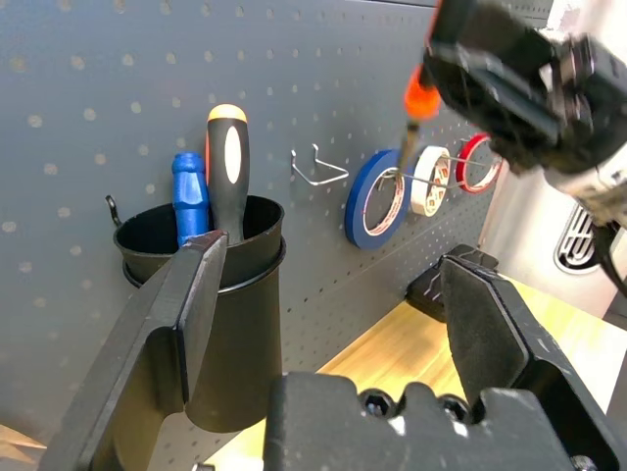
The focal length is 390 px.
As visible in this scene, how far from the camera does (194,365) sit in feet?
0.293

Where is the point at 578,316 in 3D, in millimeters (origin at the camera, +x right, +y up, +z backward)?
(429, -122, -595)

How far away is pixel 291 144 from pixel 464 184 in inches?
14.65

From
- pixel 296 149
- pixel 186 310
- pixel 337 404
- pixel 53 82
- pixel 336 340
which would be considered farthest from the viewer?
pixel 336 340

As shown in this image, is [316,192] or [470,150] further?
[470,150]

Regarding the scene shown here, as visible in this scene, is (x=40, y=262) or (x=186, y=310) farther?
(x=40, y=262)

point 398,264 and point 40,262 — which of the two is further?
point 398,264

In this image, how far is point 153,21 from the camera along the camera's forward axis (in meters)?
0.210

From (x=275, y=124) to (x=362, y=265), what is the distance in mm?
215

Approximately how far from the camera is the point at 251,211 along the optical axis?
0.239 m

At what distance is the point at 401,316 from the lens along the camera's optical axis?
0.577 metres

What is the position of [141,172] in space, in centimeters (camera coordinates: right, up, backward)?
(-10.1, 4.1, -23.1)

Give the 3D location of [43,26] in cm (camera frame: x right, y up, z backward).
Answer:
(-12.4, 10.0, -17.8)

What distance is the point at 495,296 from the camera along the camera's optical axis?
9.5 centimetres

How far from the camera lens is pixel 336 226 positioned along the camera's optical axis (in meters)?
0.387

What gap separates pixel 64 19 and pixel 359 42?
0.741 ft

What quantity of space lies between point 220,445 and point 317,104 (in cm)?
33.9

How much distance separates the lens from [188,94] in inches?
9.30

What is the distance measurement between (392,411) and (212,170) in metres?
0.190

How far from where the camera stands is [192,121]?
0.800 feet

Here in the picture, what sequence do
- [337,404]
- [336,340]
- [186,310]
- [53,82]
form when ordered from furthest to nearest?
[336,340] → [53,82] → [186,310] → [337,404]

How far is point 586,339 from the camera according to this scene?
1.822ft

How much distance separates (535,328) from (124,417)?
8.7cm
